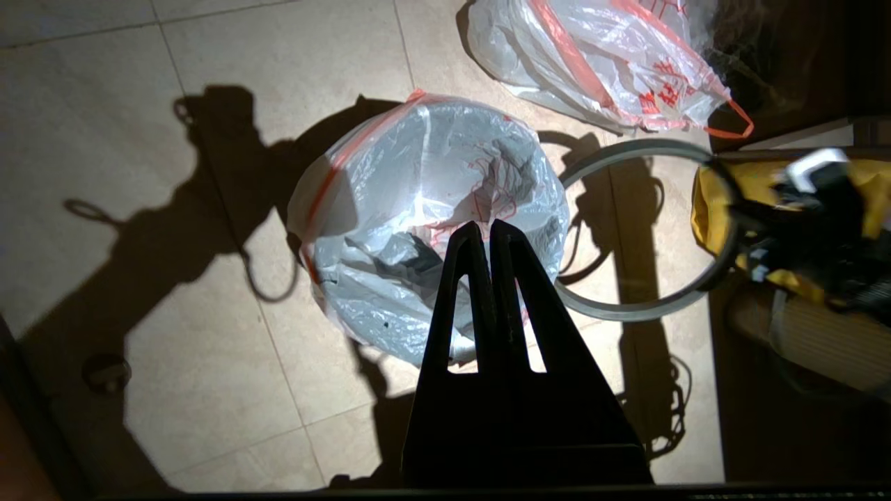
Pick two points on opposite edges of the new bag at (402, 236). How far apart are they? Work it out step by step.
Actual span ≈ 25.3 cm
Edges: (313, 295), (540, 146)
Apparent span = √((540 − 313)² + (295 − 146)²) = 272 px
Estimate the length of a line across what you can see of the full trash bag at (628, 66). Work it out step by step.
Actual span ≈ 30.4 cm
Edges: (481, 66), (711, 66)
Apparent span = 711 − 481 = 230 px
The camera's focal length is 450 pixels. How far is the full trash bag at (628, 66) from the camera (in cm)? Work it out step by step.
Depth = focal length × actual span ÷ apparent span = 450 × 30.4 ÷ 230 = 59.5 cm
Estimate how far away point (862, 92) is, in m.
0.734
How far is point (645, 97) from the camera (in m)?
0.608
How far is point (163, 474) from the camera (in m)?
0.671
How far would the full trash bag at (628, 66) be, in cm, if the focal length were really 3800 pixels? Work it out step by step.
Depth = focal length × actual span ÷ apparent span = 3800 × 30.4 ÷ 230 = 502.3 cm
